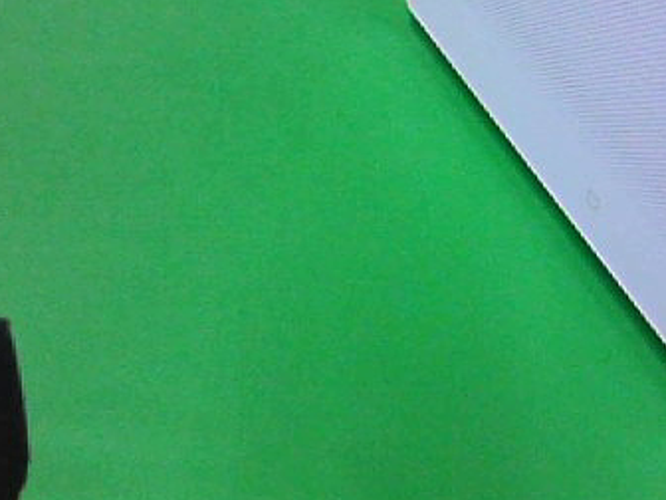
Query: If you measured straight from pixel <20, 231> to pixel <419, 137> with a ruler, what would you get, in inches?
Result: Around 7.2 inches
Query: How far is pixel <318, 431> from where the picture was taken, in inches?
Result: Around 15.5 inches
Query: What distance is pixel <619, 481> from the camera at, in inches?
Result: Around 14.8 inches
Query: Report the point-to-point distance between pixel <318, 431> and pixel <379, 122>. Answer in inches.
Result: Around 6.2 inches
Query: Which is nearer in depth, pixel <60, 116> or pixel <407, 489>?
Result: Pixel <407, 489>
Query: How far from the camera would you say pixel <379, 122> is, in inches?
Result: Around 18.7 inches
